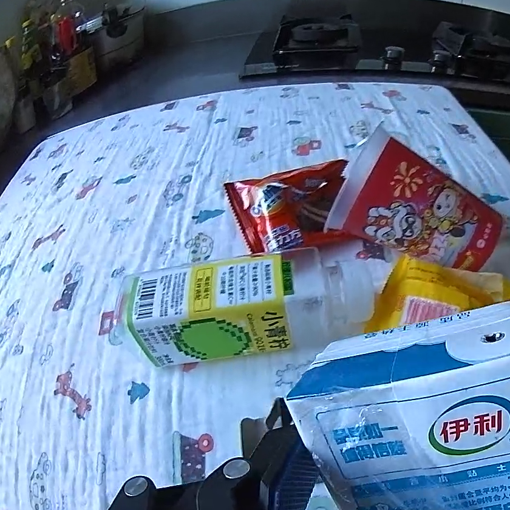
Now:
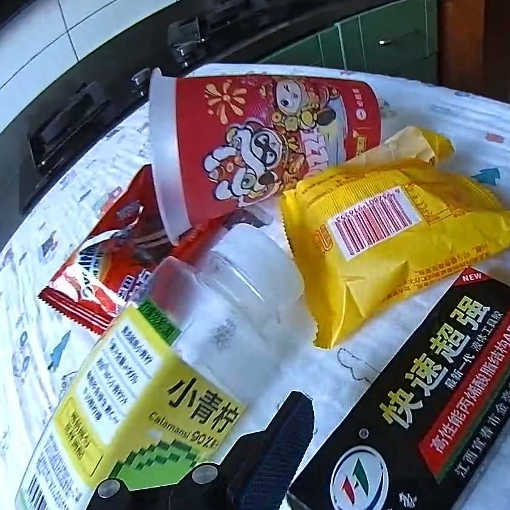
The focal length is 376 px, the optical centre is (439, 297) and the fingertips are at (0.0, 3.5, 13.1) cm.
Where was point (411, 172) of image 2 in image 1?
[474, 303]
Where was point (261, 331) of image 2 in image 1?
[331, 321]
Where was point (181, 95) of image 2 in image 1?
[383, 157]
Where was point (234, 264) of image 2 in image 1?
[343, 279]
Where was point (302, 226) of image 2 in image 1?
[396, 284]
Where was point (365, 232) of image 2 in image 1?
[420, 317]
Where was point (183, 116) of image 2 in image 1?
[375, 173]
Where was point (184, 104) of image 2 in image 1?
[381, 166]
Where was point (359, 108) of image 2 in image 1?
[482, 239]
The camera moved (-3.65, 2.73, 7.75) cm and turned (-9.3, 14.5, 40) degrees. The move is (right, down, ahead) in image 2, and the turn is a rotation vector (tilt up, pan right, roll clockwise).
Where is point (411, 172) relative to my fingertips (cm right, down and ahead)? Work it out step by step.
Match in image 1: (474, 303)
Lens distortion: small
Corrected for the turn = (474, 303) rotated by (9.3, -14.5, -40) degrees = (360, 254)
Parallax in y = 254 - 172 = 82 px
Pixels from centre = 254 - 297 = -43 px
Depth = (focal length * move down - pixels from centre * move ahead) / parallax = (376 * 2.73 - (-43) * 7.75) / 82 = (1026.48 - (-333.25)) / 82 = 1359.73 / 82 = 16.6 cm
Right of the camera: about -1.3 cm
Down from the camera: about -5.8 cm
From the fingertips = (right, down, depth) - fingertips = (-1.3, -5.8, 16.6) - (0.0, 3.5, 13.1) = (-1.3, -9.3, 3.5) cm
Between the fingers? no
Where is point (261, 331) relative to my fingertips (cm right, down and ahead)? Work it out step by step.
Match in image 1: (331, 321)
Lens distortion: large, but it has little effect on this depth
Corrected for the turn = (331, 321) rotated by (9.3, -14.5, -40) degrees = (253, 367)
Parallax in y = 367 - 331 = 36 px
Pixels from centre = 367 - 297 = 70 px
Depth = (focal length * move down - pixels from centre * move ahead) / parallax = (376 * 2.73 - 70 * 7.75) / 36 = (1026.48 - 542.5) / 36 = 483.98 / 36 = 13.4 cm
Right of the camera: about -6.9 cm
Down from the camera: about 1.4 cm
From the fingertips = (right, down, depth) - fingertips = (-6.9, 1.4, 13.4) - (0.0, 3.5, 13.1) = (-6.9, -2.1, 0.3) cm
Between the fingers? no
